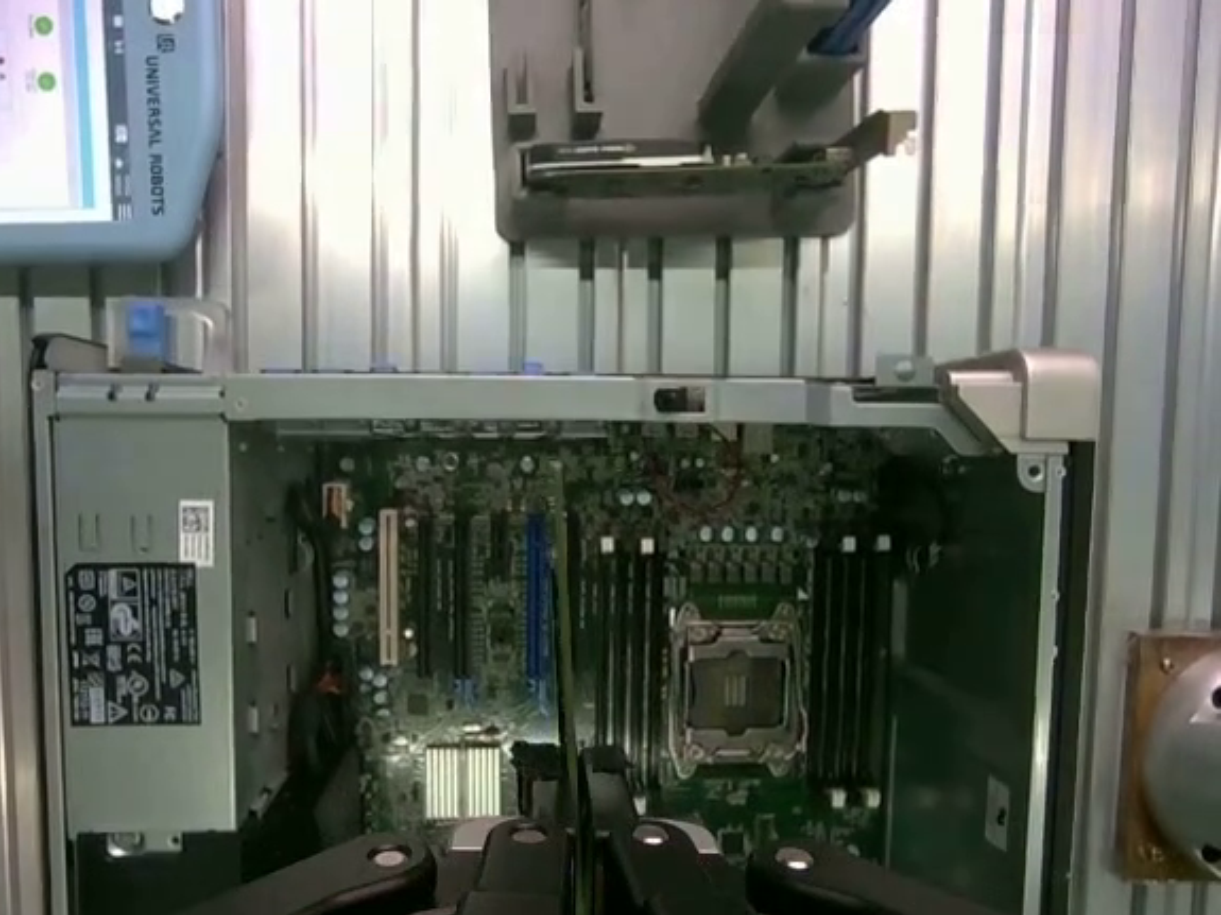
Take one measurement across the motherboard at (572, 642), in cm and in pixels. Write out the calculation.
Physical size ≈ 32.0 cm
Edge pixels: (325, 642), (884, 642)
Size in pixels = 884 - 325 = 559 px
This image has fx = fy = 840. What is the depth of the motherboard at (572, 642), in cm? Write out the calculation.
Depth = focal length · physical size / size in pixels = 840 · 32.0 / 559 = 48.1 cm
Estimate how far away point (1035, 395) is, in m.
0.328
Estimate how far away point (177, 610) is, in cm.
32.1
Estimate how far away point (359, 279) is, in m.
0.473
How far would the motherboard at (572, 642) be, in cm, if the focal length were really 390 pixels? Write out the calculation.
Depth = focal length · physical size / size in pixels = 390 · 32.0 / 559 = 22.3 cm
